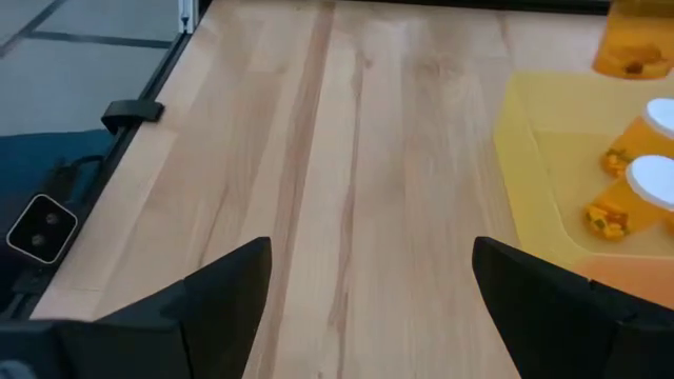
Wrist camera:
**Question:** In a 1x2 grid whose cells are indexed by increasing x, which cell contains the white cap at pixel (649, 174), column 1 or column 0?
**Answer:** column 1

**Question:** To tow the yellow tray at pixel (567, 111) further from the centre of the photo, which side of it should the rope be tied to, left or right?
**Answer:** right

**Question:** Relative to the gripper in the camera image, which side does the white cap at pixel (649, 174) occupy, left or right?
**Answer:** right

